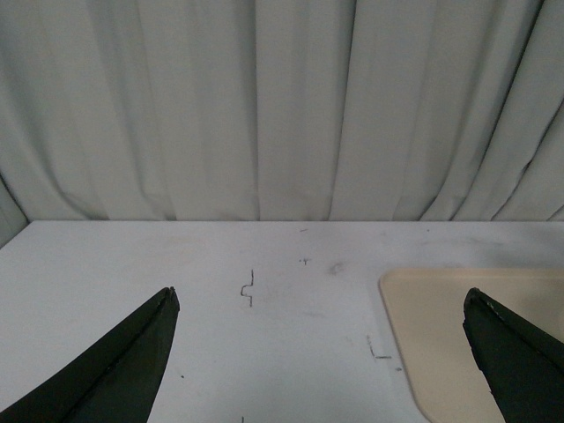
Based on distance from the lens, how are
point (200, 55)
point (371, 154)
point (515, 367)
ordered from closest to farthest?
point (515, 367) < point (200, 55) < point (371, 154)

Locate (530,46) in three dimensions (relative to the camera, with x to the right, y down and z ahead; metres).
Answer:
(0.316, -0.216, 0.442)

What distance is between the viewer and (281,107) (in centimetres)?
48.1

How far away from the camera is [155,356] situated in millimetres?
87

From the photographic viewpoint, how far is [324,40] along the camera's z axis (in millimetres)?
435

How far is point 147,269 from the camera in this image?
0.512 metres

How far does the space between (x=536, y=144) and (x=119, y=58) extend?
60.1 cm

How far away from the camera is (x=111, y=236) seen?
0.587m

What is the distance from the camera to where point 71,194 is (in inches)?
23.12

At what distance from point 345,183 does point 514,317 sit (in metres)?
0.486

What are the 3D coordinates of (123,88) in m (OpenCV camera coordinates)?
(-0.213, -0.173, 0.472)

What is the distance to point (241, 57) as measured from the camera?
0.451 m

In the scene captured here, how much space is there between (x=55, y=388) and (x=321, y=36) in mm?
455

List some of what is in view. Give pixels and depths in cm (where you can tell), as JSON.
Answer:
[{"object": "plate", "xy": [441, 327]}, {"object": "bare table", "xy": [177, 265], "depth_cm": 51.8}]

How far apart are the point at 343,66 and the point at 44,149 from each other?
0.458 meters

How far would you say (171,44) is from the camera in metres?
0.430

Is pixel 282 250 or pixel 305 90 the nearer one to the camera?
pixel 305 90

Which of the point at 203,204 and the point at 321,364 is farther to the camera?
the point at 203,204
